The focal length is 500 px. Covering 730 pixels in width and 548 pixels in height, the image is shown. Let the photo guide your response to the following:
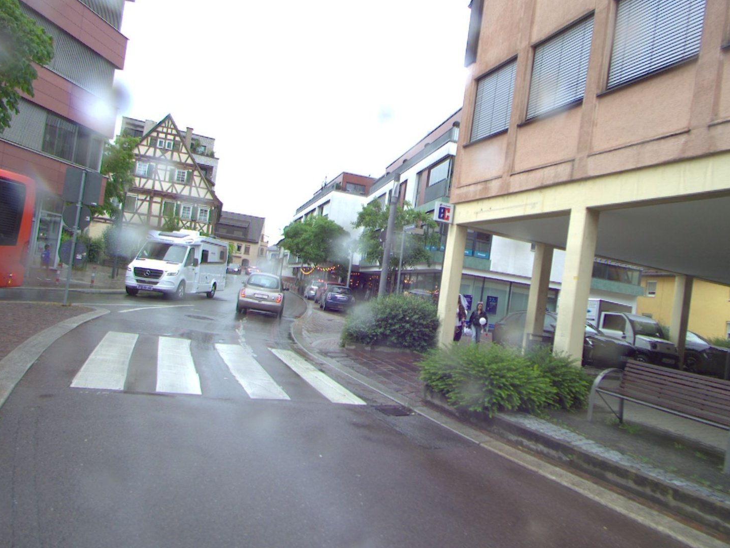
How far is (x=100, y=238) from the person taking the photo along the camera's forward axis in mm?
43814

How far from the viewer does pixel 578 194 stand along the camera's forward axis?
27.3ft

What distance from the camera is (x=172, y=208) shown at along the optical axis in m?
41.5

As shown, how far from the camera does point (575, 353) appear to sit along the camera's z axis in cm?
804

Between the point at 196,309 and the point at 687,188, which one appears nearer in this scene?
the point at 687,188

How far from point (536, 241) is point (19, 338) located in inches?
429

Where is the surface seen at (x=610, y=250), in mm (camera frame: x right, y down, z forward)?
(6183, -551, 12377)

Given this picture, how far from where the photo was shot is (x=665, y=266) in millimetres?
13597

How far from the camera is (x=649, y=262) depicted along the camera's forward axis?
13378 millimetres

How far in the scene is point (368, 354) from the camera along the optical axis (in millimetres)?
11514

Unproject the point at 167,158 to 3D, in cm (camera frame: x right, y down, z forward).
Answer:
(-1730, -969, 4452)

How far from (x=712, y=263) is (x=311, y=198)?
4957 cm

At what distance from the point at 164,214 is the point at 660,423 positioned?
145 feet

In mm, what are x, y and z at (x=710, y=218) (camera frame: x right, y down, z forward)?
(5375, -828, 7631)

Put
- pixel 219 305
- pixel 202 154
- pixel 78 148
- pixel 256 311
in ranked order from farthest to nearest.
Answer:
pixel 202 154, pixel 78 148, pixel 219 305, pixel 256 311

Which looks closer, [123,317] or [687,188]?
[687,188]

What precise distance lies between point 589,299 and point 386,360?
4962mm

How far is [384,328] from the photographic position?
11642 millimetres

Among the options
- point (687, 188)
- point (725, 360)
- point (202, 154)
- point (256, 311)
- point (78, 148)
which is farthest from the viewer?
point (202, 154)

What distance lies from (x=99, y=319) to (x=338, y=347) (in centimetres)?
521

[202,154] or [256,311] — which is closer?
[256,311]

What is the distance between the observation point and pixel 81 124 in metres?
20.4

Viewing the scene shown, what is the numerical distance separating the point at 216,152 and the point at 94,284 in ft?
185
